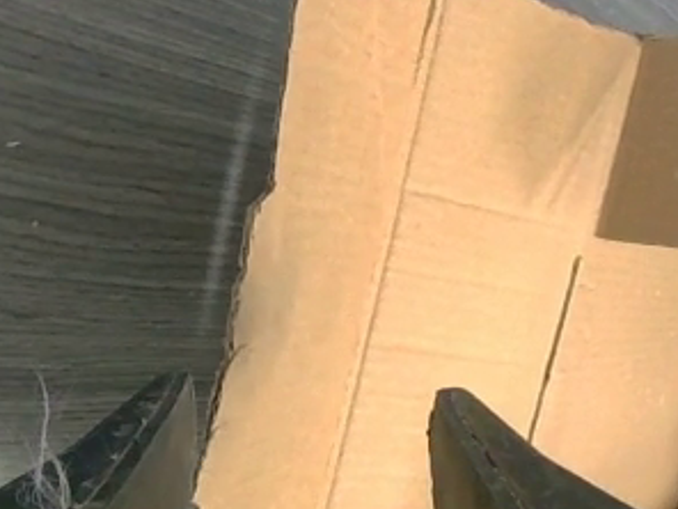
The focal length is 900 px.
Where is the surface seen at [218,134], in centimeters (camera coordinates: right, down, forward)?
(-3.7, -3.6, 27.3)

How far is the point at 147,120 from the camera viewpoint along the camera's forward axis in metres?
0.255

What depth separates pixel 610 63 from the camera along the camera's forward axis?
236 millimetres

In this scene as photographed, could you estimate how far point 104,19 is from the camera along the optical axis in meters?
0.239

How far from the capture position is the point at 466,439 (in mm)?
115

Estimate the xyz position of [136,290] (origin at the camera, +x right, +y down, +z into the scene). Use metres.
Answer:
(-0.060, 0.011, 0.263)

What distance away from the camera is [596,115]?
0.241 m

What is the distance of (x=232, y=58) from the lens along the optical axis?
27.2 cm

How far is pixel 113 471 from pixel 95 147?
6.29 inches

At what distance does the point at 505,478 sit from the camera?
0.325 feet

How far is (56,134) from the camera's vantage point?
0.774 ft

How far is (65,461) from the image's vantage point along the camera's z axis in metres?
0.103

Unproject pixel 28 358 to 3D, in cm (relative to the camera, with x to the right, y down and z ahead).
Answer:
(-8.5, 2.9, 24.2)
